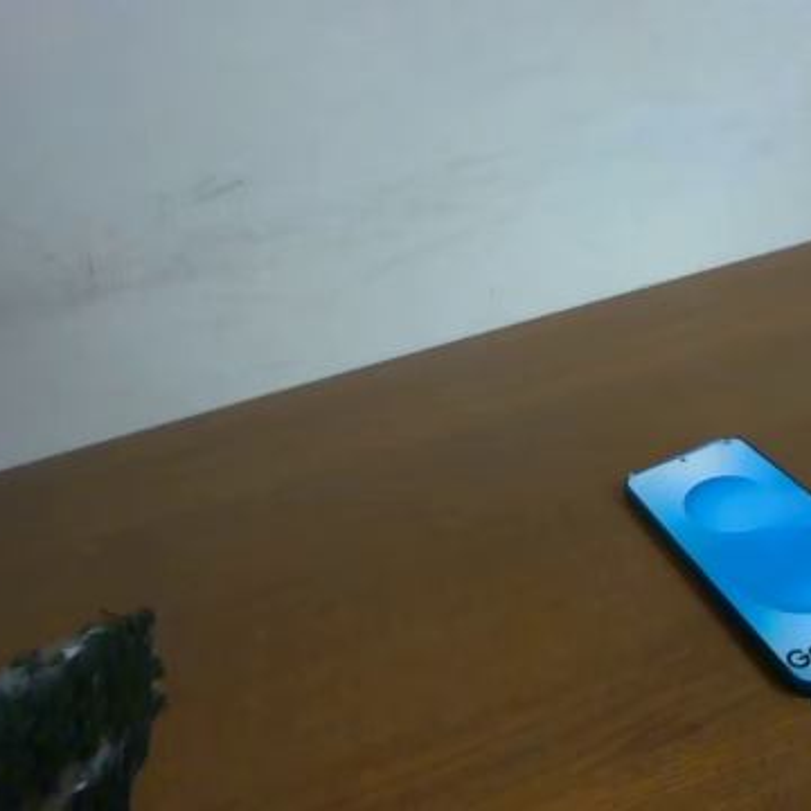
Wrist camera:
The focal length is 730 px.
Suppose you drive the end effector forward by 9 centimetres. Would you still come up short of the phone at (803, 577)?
Yes
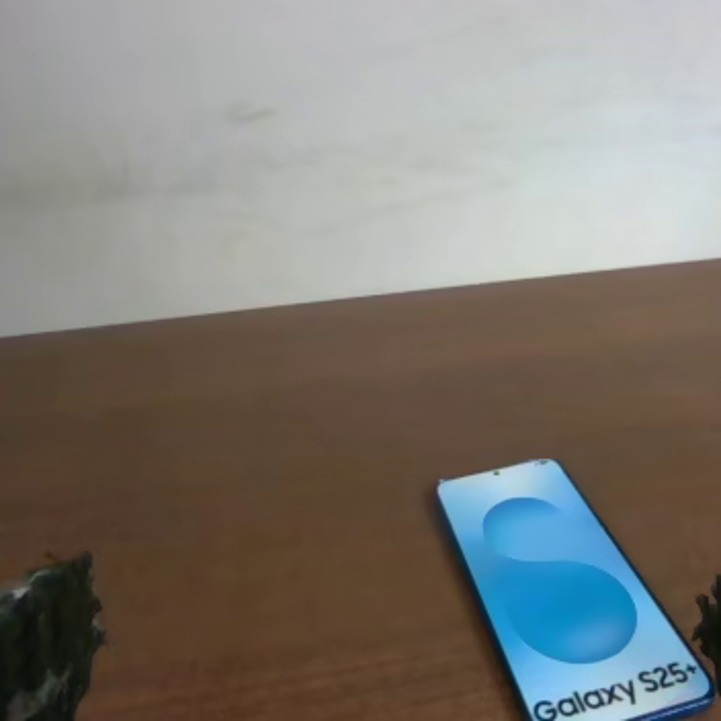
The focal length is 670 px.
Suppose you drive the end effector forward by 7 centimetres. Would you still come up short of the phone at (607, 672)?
Yes
